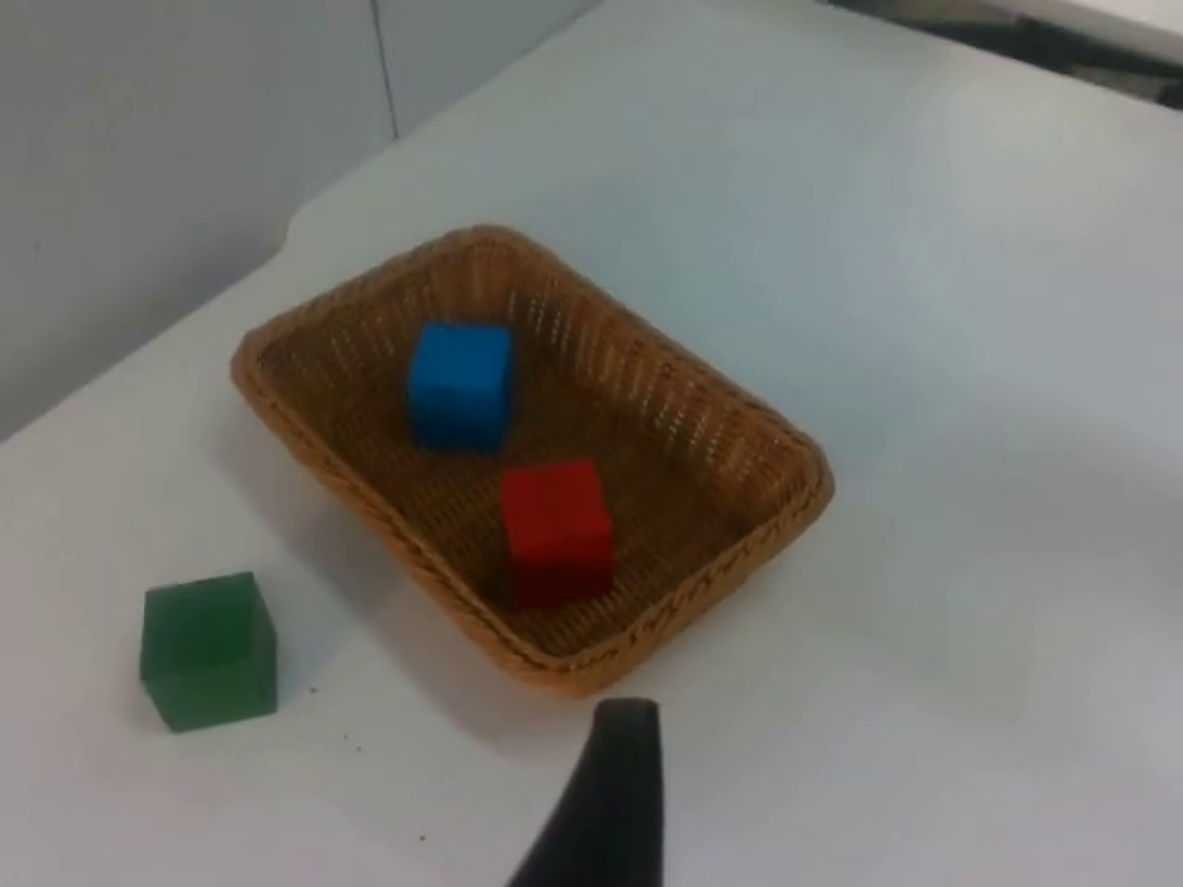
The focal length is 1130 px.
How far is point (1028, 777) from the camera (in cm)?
51.2
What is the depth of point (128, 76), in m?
0.658
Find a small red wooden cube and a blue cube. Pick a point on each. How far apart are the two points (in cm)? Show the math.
Small red wooden cube: at (551, 503), depth ≈ 54.5 cm
Blue cube: at (463, 368), depth ≈ 60.7 cm
Gap across the image ≈ 8.6 cm
Depth gap = 60.7 - 54.5 = 6.2 cm
Distance = √(gap across the image² + depth gap²) = √(8.6² + 6.2²) = 10.6 cm
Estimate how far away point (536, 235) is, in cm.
79.2
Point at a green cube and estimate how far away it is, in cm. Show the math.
Location: (207, 645)
Edges: (195, 583), (220, 723)
Apparent size = √((220 - 195)² + (723 - 583)²) = 142 px
Real size ≈ 6.6 cm
Distance from the camera = focal length · real size / apparent size = 1130 · 6.6 / 142 = 52.5 cm
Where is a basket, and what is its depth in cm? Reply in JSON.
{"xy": [712, 481], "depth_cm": 61.1}
